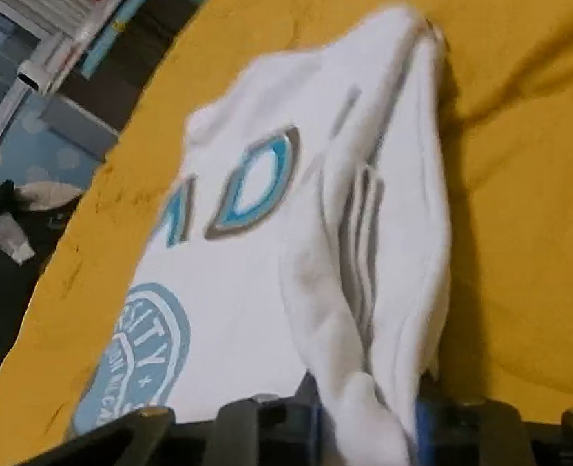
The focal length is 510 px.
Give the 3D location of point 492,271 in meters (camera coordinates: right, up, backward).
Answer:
(0.075, -0.014, -0.178)

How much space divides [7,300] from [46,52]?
4.306 ft

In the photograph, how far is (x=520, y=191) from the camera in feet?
0.611

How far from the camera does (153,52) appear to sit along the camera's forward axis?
259.6cm

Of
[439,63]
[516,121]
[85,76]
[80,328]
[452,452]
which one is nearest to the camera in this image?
[452,452]

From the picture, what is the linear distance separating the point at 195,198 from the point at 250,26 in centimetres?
31.6

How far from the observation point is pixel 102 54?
1.982 metres

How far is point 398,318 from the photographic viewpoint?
0.459ft

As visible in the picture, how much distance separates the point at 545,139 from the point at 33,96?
262.0cm

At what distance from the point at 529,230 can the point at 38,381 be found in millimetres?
528

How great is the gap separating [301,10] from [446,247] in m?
0.408

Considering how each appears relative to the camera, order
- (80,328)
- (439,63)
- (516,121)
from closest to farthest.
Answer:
(516,121) → (439,63) → (80,328)

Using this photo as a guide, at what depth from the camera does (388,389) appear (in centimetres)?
12.3

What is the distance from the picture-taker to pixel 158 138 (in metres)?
0.629

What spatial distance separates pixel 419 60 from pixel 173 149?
0.362 m

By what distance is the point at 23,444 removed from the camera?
457 millimetres

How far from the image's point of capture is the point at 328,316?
138mm

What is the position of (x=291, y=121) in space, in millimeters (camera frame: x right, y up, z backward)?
(2, 71, -330)

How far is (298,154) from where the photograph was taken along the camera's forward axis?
0.304 m

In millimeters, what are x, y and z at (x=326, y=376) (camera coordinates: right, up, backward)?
(9, -35, -125)

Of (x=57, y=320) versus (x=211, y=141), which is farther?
(x=57, y=320)

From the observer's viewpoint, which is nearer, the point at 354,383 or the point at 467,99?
the point at 354,383

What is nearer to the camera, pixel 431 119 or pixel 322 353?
pixel 322 353
